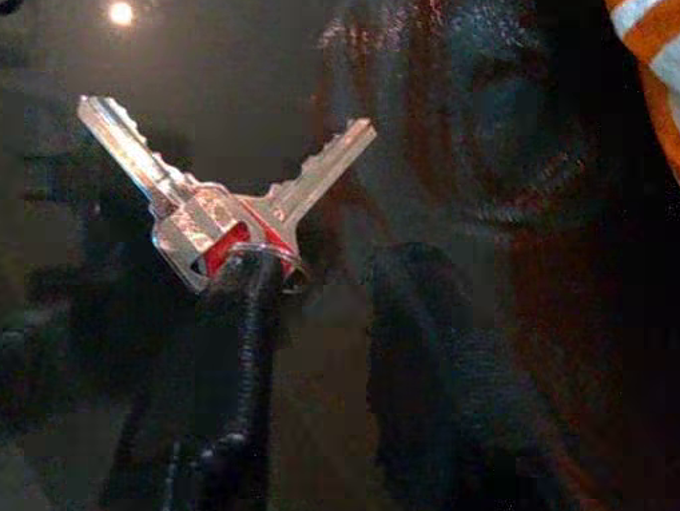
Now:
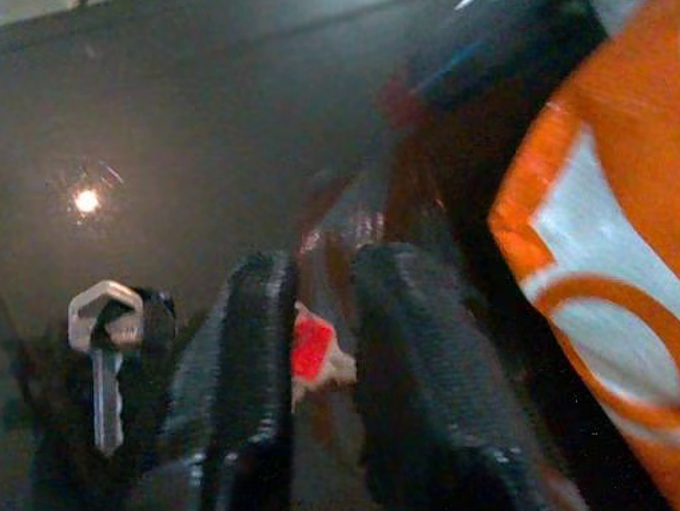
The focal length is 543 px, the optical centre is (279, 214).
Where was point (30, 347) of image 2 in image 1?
out of view
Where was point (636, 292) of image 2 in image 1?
out of view
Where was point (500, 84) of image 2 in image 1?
out of view
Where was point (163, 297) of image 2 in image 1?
out of view
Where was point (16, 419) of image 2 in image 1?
out of view
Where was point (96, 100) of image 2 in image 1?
out of view
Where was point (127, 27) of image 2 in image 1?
out of view
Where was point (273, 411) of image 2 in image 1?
on the gripper
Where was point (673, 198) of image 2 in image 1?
out of view
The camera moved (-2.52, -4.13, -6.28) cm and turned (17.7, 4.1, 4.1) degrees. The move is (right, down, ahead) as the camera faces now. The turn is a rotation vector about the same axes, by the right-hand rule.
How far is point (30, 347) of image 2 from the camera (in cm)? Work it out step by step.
In image 1: out of view, so can't triangulate
Estimated depth ≈ 16.4 cm
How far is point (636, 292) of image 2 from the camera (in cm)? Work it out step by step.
In image 1: out of view, so can't triangulate
Estimated depth ≈ 17.1 cm
